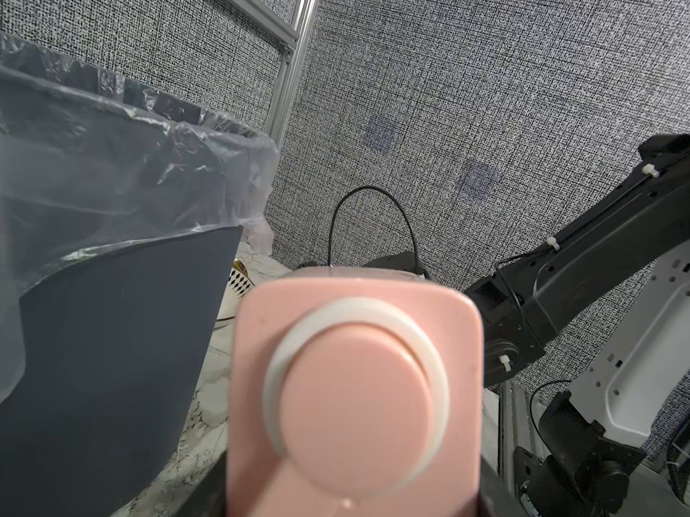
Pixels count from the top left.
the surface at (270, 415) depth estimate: 6 cm
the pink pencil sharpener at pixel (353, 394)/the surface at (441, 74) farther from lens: the surface at (441, 74)
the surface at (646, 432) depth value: 33 cm
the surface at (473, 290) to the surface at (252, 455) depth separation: 24 cm
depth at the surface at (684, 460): 55 cm
